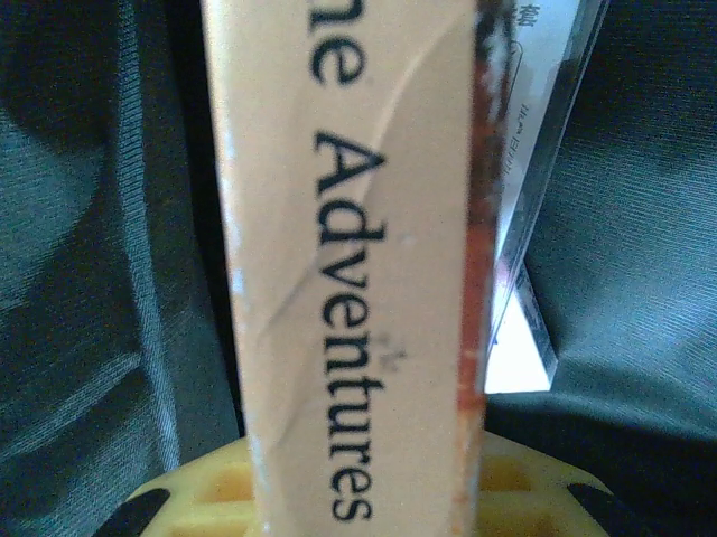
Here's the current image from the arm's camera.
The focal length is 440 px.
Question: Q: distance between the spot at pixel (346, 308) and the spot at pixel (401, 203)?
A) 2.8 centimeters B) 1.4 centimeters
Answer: B

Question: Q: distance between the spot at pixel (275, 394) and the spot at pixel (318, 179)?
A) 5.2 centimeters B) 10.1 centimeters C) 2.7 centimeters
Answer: C

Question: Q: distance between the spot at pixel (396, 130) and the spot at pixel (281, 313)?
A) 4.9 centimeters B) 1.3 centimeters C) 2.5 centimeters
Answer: C

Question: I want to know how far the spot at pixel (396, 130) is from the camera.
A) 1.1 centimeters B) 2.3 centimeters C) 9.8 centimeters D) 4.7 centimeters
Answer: D

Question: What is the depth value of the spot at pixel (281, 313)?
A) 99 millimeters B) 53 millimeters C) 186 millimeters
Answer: B

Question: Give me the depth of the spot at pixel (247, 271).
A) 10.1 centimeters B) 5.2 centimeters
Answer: B

